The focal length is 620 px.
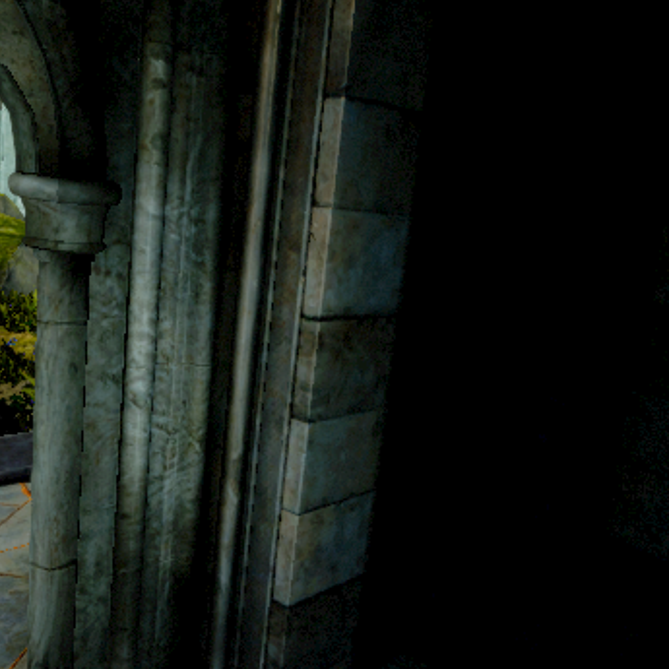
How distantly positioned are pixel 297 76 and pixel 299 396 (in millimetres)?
933

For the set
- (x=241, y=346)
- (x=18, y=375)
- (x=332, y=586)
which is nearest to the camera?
(x=241, y=346)

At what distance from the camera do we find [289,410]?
191 cm

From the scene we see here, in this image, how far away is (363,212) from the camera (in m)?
1.84

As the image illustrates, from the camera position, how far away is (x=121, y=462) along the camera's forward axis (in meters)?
1.91

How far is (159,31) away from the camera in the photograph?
5.33 feet

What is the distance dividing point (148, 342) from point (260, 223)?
474 millimetres

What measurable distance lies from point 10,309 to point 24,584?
6151 millimetres

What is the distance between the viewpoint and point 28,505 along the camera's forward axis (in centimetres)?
429

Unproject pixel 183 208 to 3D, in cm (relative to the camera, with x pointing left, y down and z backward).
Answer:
(43, -37, -178)

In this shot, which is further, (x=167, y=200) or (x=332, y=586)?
(x=332, y=586)

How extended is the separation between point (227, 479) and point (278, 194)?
884mm

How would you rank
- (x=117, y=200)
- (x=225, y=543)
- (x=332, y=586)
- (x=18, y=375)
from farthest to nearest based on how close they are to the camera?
(x=18, y=375) > (x=332, y=586) > (x=225, y=543) > (x=117, y=200)

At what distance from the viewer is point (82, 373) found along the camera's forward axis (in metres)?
1.86

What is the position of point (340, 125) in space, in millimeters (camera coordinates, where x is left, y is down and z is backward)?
(-17, -590, -1708)

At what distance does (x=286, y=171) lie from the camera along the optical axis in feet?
5.82

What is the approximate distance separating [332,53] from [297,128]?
0.23 metres

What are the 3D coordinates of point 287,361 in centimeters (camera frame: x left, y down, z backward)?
(14, 8, -190)

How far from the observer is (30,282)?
11.3 m

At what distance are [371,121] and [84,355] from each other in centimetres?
108

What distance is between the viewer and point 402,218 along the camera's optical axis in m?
1.96

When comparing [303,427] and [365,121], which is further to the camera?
[303,427]

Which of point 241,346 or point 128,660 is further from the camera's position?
point 128,660
